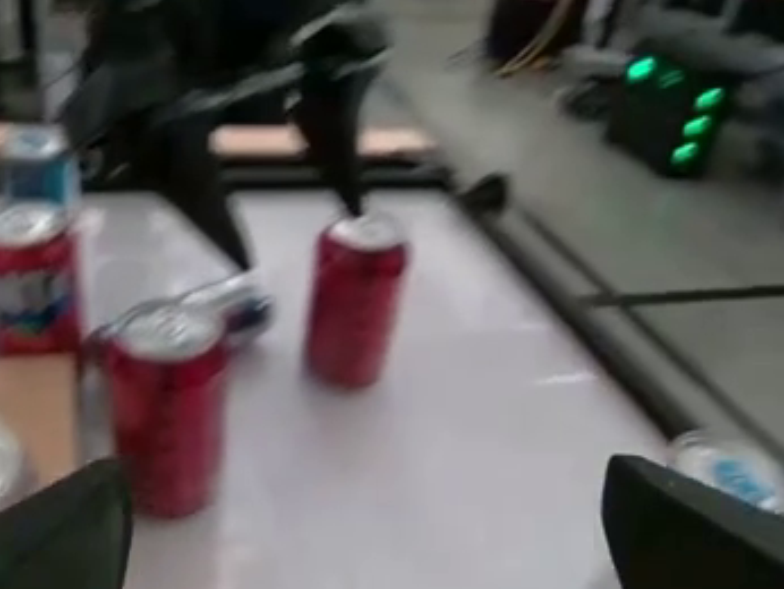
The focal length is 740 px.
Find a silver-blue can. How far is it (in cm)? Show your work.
Location: (39, 161)
Endpoints: (1, 166), (75, 166)
Apparent size = 75 - 1 = 74 px
Real size ≈ 5.0 cm
Depth = focal length · real size / apparent size = 740 · 5.0 / 74 = 50.0 cm
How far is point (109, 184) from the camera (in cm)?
77.0
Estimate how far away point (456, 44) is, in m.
5.23
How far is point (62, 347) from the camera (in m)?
0.48
